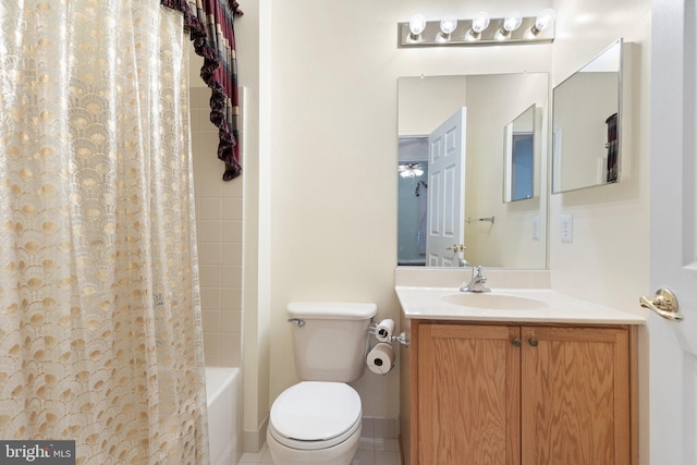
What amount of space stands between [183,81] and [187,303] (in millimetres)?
789

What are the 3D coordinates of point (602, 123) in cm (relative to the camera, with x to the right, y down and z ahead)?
(103, -44, 130)

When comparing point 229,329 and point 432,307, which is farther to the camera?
point 229,329

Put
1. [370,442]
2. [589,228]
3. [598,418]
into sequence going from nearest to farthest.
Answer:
[598,418] → [589,228] → [370,442]

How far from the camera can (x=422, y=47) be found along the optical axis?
1766 mm

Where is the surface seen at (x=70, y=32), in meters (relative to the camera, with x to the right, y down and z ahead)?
(-0.65, -0.47, 0.75)

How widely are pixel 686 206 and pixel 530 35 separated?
1.45 meters

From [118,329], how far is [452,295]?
4.44ft

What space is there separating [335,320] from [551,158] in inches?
54.4

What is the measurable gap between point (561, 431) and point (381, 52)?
191 cm

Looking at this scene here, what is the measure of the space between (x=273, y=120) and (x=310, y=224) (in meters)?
0.63

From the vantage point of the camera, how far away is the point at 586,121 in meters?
1.40

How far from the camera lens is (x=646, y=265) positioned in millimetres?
1106

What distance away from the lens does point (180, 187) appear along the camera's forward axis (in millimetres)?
1098

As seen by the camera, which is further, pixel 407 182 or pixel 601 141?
pixel 407 182

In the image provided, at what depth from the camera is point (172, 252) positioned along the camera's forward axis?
1.04 m

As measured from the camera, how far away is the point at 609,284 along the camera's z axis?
1.27 meters

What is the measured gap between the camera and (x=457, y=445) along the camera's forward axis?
3.81ft

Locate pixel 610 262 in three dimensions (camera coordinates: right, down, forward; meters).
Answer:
(1.03, 0.12, 1.27)

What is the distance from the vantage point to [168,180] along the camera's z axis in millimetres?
1051

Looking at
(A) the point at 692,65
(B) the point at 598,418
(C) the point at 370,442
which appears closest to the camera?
(A) the point at 692,65

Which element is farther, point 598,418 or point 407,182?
point 407,182

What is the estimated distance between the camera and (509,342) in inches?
45.8
